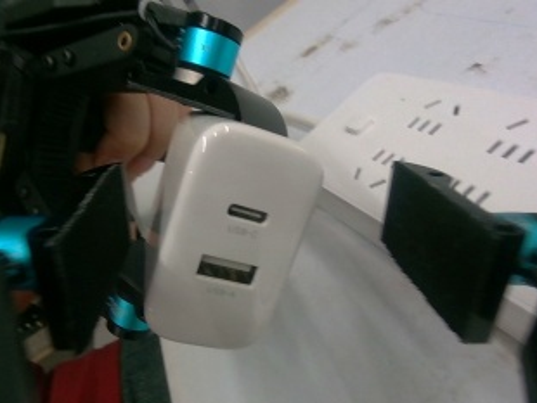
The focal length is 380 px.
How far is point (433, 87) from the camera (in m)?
0.200
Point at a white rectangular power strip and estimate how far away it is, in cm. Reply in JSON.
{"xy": [508, 142], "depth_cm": 15.6}
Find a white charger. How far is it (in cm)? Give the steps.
Location: (241, 185)
Edge pixels: (190, 344), (256, 129)
Span in the image = √((256 - 190)² + (344 - 129)²) = 225 px
True span ≈ 6.2 cm
Distance from the camera = focal length · true span / span in the image = 380 · 6.2 / 225 = 10.5 cm
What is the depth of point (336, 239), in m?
0.209
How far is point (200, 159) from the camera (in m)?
0.093
